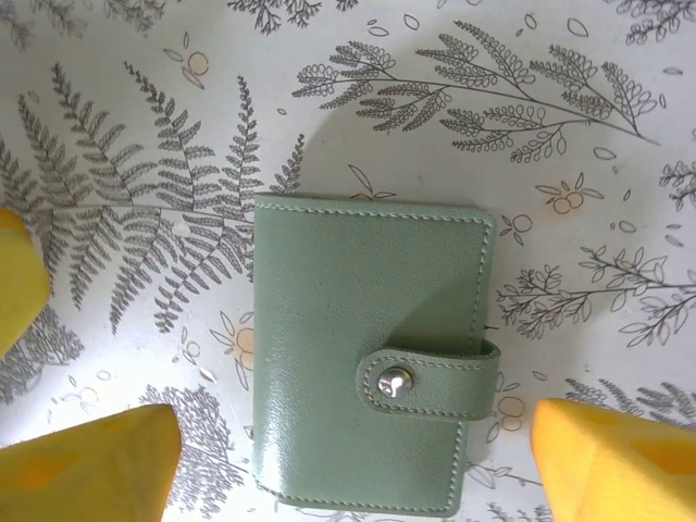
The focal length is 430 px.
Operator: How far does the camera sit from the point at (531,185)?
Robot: 13.2 centimetres
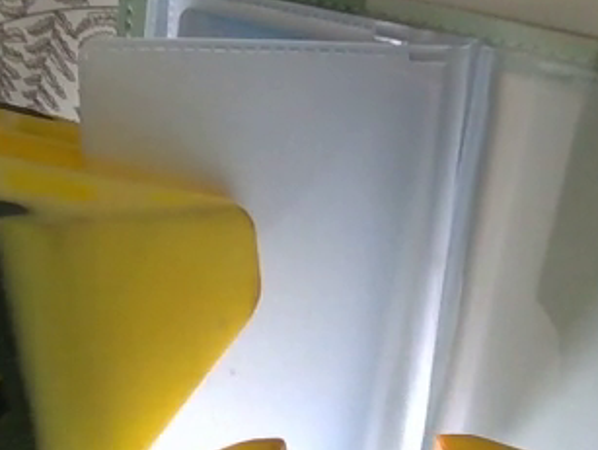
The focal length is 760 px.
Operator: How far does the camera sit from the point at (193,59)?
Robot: 10.4 centimetres
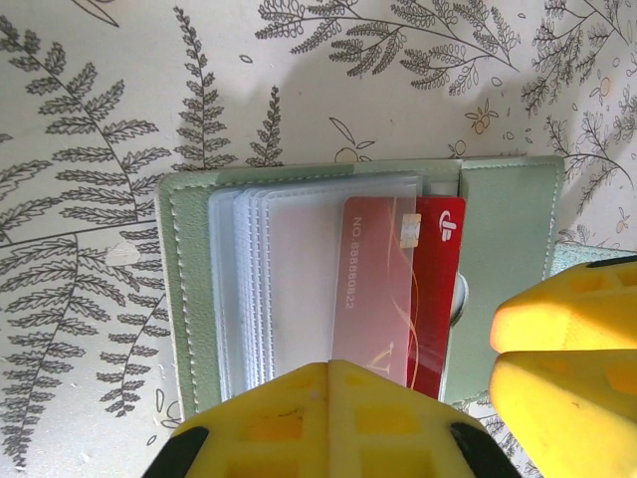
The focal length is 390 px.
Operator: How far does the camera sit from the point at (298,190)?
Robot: 9.9 centimetres
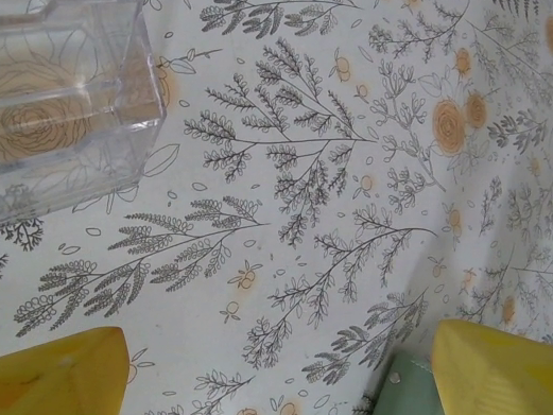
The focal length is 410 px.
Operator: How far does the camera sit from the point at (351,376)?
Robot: 23.7 centimetres
